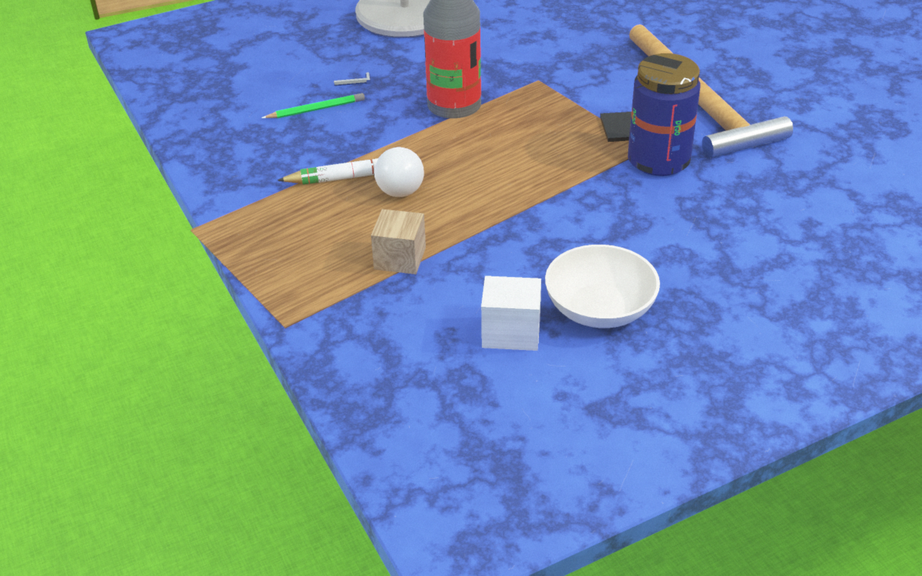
### Which is farther from the spot the photo was taken from, the bowl @ (602, 285) or the hammer @ (721, 111)? Tell me briefly.
The hammer.

### Determine the additional camera distance of point (418, 21) over the block @ (398, 241). Roughly is fine. Tell me briefly.
Estimated 0.4 m.

### If I'm looking through this camera, how far away is point (781, 122)? Roughly is fine. Tell me briefly.
About 1.4 m.

### Looking at this photo, what's the depth of point (238, 333)? Roughly is fine. Answer in a sentence.
It's roughly 2.1 m from the lens.

### Of point (573, 258) and point (761, 125), which has the smaller depth? Answer in a sentence.
It's point (573, 258).

### is the camera less than 3 m away from point (502, 173)
Reply YES or NO.
YES.

### What's the as-the-crow-flies distance from the hammer @ (721, 111) to the block @ (398, 241)? Roughly is fine. Tell me briefly.
approx 0.5 m

### What distance is point (708, 89) from the camera at? Roughly is fine. Tell me briefly.
1.5 m, roughly.

